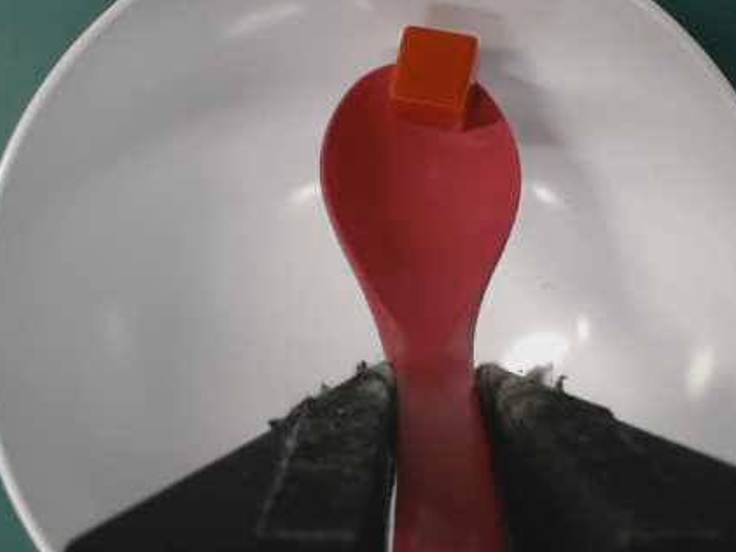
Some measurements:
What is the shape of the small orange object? It is shaped like a cube.
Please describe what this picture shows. A dark gripper holds a red spoon over a large white bowl, with a small orange cube at the tip of the spoon.
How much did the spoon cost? The photo cannot tell.
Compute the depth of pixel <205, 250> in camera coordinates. 10.3 in
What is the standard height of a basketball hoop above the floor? Ten feet, or about 3.05 metres.
